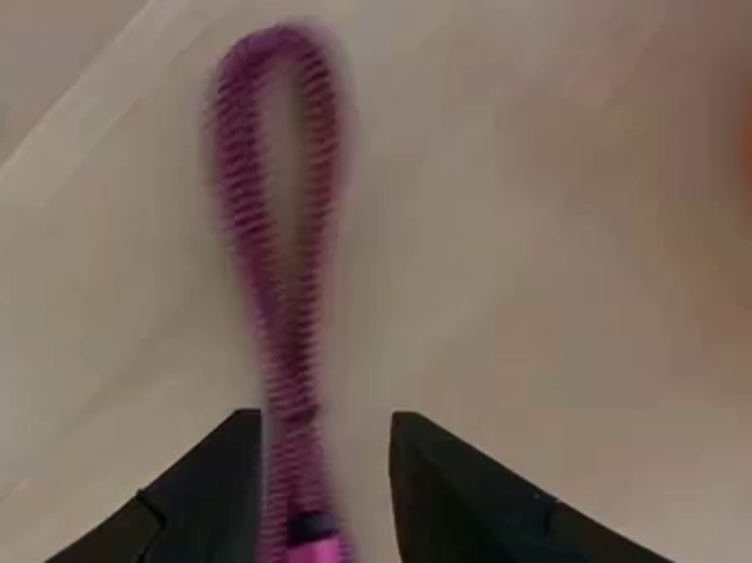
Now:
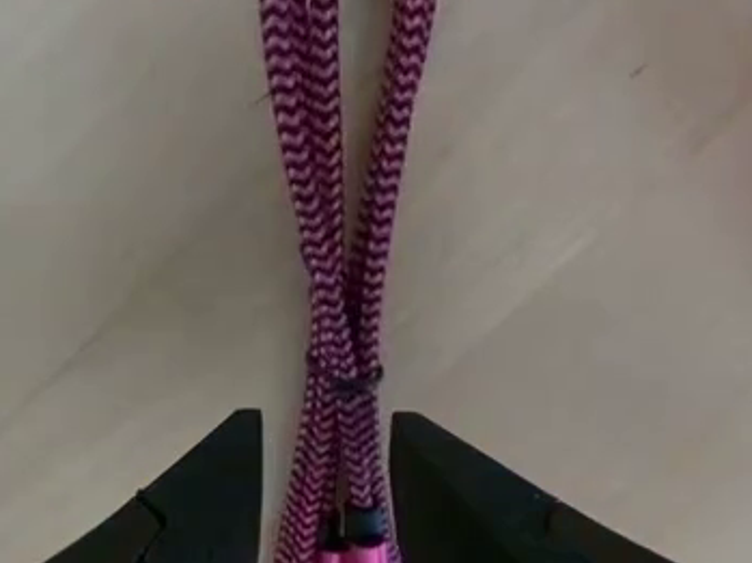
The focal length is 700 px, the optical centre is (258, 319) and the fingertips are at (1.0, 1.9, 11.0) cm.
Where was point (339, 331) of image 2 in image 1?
[293, 374]
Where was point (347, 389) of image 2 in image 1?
[303, 417]
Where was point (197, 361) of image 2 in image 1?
[191, 398]
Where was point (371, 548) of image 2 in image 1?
[320, 543]
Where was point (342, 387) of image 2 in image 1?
[299, 416]
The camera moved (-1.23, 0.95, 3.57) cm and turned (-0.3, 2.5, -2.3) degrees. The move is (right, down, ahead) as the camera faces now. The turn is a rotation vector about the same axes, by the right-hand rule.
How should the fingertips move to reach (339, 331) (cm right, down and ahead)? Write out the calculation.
Match in image 1: (293, 374)
Lens distortion: small
Corrected for the turn = (293, 374) rotated by (0.3, -2.5, 2.3) degrees = (260, 371)
Parallax in x = 260 - 339 = -79 px
Pixels from centre = 260 - 258 = 2 px
Depth = (focal length * move right - pixels from centre * move ahead) / parallax = (700 * (-1.23) - 2 * 3.57) / (-79) = (-861 - 7.14) / (-79) = -868.14 / (-79) = 11.0 cm
Right of the camera = (x - centre x) * depth / focal length = (339 - 258) * 11.0 / 700 = 1.3 cm
Down from the camera = (y - centre y) * depth / focal length = (331 - 319) * 11.0 / 700 = 0.2 cm
Offset = (right, down, depth) - fingertips = (1.3, 0.2, 11.0) - (1.0, 1.9, 11.0) = (0.3, -1.7, 0.0) cm
If I closed now, would that point be between the fingertips? maybe
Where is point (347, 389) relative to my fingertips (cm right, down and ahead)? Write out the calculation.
Match in image 1: (303, 417)
Lens distortion: small
Corrected for the turn = (303, 417) rotated by (0.3, -2.5, 2.3) degrees = (269, 414)
Parallax in x = 269 - 347 = -78 px
Pixels from centre = 269 - 258 = 11 px
Depth = (focal length * move right - pixels from centre * move ahead) / parallax = (700 * (-1.23) - 11 * 3.57) / (-78) = (-861 - 39.27) / (-78) = -900.27 / (-78) = 11.5 cm
Right of the camera = (x - centre x) * depth / focal length = (347 - 258) * 11.5 / 700 = 1.5 cm
Down from the camera = (y - centre y) * depth / focal length = (389 - 319) * 11.5 / 700 = 1.1 cm
Offset = (right, down, depth) - fingertips = (1.5, 1.1, 11.5) - (1.0, 1.9, 11.0) = (0.5, -0.8, 0.5) cm
If I closed now, would that point be between the fingertips? maybe
